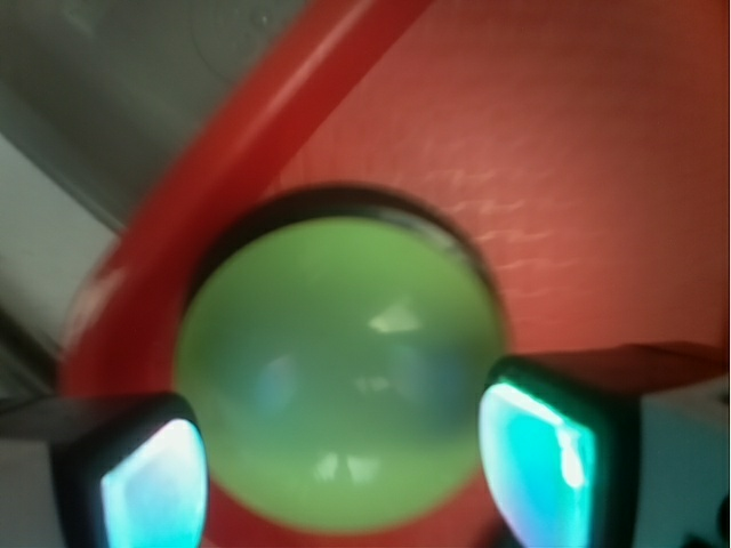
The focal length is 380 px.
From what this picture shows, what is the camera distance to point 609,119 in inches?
3.75

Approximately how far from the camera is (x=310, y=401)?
73 millimetres

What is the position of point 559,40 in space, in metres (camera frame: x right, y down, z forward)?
(0.055, -0.063, 0.092)

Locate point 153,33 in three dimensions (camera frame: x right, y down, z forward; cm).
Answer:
(-7.5, -9.6, 13.8)

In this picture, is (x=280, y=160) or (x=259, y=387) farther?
(x=280, y=160)

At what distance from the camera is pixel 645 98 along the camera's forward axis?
3.72 inches

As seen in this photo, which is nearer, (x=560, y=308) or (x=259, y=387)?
(x=259, y=387)

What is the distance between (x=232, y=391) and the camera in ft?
0.240

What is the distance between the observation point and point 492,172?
9.7 centimetres

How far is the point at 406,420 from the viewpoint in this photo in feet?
0.240

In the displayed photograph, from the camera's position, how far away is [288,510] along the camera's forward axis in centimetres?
7.7

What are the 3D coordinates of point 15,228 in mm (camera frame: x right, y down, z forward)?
(-98, -15, 103)

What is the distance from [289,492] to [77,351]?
6.2cm

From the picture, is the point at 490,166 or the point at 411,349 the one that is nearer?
the point at 411,349

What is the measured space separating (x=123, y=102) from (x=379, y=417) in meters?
0.148

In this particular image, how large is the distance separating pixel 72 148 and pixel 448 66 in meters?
0.105

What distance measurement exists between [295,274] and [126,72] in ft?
0.428

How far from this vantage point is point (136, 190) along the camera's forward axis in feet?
0.338

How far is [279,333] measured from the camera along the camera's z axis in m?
0.071

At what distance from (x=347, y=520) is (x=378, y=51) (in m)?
0.108

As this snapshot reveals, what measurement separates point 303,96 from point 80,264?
8.0cm
